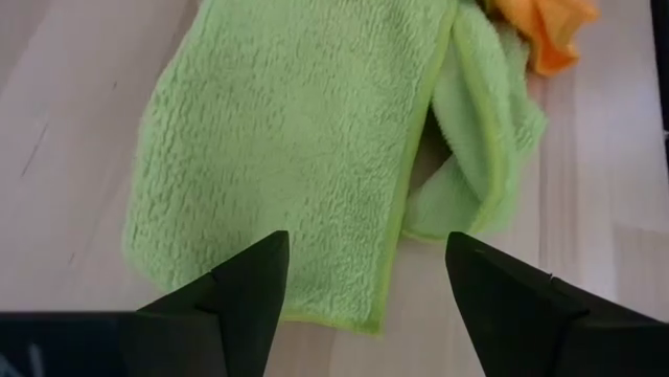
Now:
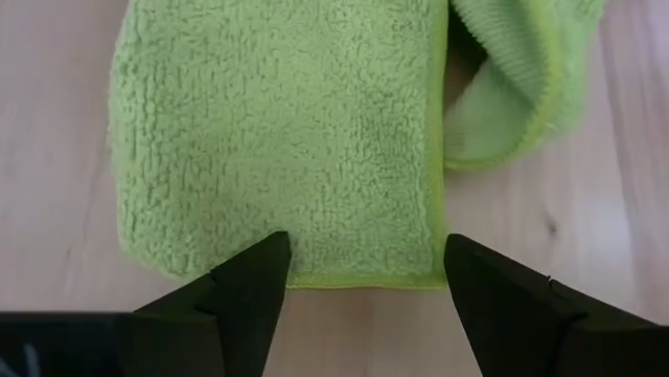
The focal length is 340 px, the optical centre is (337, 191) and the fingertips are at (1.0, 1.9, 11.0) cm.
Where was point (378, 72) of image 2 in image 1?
[364, 149]
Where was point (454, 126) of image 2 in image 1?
[416, 206]
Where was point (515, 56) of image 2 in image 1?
[473, 163]
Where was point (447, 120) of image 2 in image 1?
[410, 201]
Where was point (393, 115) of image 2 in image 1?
[369, 187]
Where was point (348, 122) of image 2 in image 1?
[328, 181]
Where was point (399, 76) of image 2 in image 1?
[380, 157]
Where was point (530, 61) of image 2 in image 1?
[482, 170]
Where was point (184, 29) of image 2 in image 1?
[216, 76]
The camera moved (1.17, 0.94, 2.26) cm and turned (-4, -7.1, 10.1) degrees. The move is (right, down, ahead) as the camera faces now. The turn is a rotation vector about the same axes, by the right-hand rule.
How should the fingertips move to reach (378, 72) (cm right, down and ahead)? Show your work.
In image 1: (364, 149)
Lens distortion: small
Without the rotation = (364, 149) rotated by (4, 7.1, -10.1) degrees = (397, 116)
Shift in y = 116 − 72 = 44 px
Pixels from centre = 116 − 191 = -75 px
Depth = (focal length × move down − pixels from centre × move ahead) / shift = (340 × 0.94 − (-75) × 2.26) / 44 = (319.6 − (-169.5)) / 44 = 489.1 / 44 = 11.1 cm
Right of the camera = (x − centre x) × depth / focal length = (378 − 337) × 11.1 / 340 = 1.3 cm
Down from the camera = (y − centre y) × depth / focal length = (72 − 191) × 11.1 / 340 = -3.9 cm
Offset = (right, down, depth) − fingertips = (1.3, -3.9, 11.1) − (1.0, 1.9, 11.0) = (0.3, -5.8, 0.1) cm
Would the fingertips close on that exact spot? no
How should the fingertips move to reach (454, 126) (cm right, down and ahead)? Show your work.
In image 1: (416, 206)
Lens distortion: small
Without the rotation = (416, 206) rotated by (4, 7.1, -10.1) degrees = (461, 164)
Shift in y = 164 − 126 = 38 px
Pixels from centre = 164 − 191 = -27 px
Depth = (focal length × move down − pixels from centre × move ahead) / shift = (340 × 0.94 − (-27) × 2.26) / 38 = (319.6 − (-61.02)) / 38 = 380.62 / 38 = 10.0 cm
Right of the camera = (x − centre x) × depth / focal length = (454 − 337) × 10.0 / 340 = 3.4 cm
Down from the camera = (y − centre y) × depth / focal length = (126 − 191) × 10.0 / 340 = -1.9 cm
Offset = (right, down, depth) − fingertips = (3.4, -1.9, 10.0) − (1.0, 1.9, 11.0) = (2.4, -3.8, -1.0) cm
Would the fingertips close on that exact spot? no
